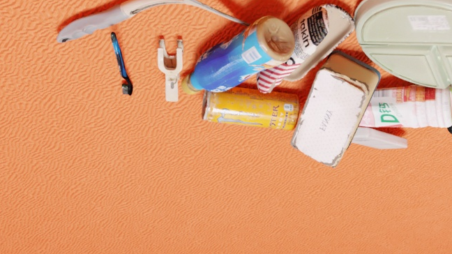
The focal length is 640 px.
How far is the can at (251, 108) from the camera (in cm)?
99.3
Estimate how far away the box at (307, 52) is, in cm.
89.1
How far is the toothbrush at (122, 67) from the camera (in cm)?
90.5
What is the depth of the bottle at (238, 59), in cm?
89.0
